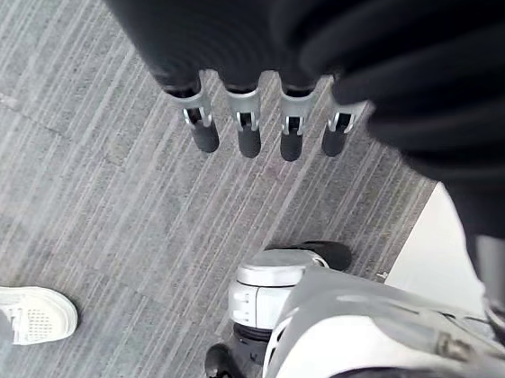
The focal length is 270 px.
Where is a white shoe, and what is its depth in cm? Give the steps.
Position in the image: (41, 315)
Endpoints: (36, 287), (36, 343)
Size in pixels = 343 - 287 = 56 px
Real size ~ 11.5 cm
Distance = focal length * real size / size in pixels = 270 * 11.5 / 56 = 55.4 cm
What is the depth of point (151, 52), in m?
0.08
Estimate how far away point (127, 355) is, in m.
0.61
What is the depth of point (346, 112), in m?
0.17
